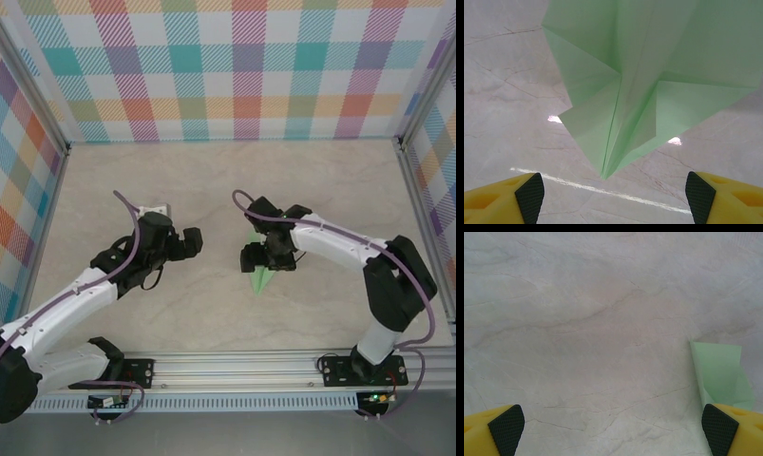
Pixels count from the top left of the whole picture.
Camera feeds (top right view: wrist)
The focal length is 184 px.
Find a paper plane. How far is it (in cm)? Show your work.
Location: (632, 93)
Endpoints: (567, 89), (753, 89)
Apparent size = 753 - 567 = 186 px
Physical size ~ 12.9 cm
Distance from the camera = focal length * physical size / apparent size = 184 * 12.9 / 186 = 12.8 cm
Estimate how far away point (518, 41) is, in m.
0.137
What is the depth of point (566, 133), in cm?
15.9
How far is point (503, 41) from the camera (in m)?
0.140
